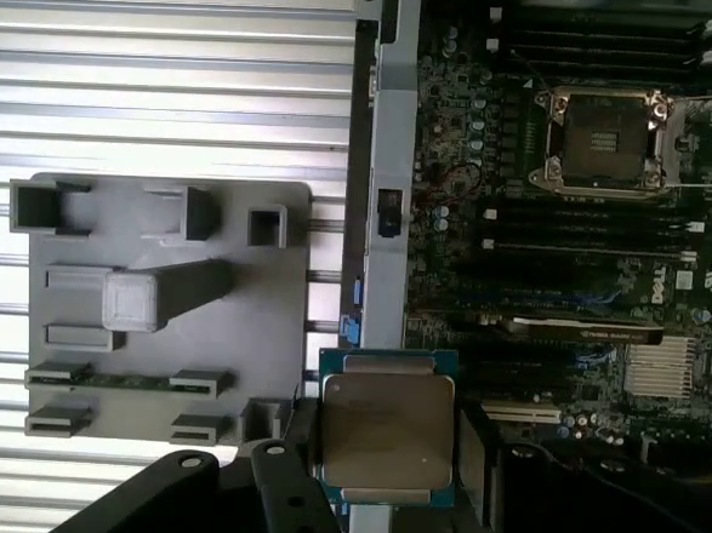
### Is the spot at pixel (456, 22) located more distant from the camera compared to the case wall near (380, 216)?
Yes.

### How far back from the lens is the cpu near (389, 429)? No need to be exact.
156 mm.

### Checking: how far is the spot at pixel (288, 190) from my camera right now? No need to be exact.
365 mm.

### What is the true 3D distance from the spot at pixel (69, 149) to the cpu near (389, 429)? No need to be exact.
350 mm.

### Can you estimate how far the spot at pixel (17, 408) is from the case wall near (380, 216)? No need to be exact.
370 mm.

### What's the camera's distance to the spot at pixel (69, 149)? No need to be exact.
371 mm.

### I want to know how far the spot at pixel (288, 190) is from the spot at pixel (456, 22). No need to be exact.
170 mm.

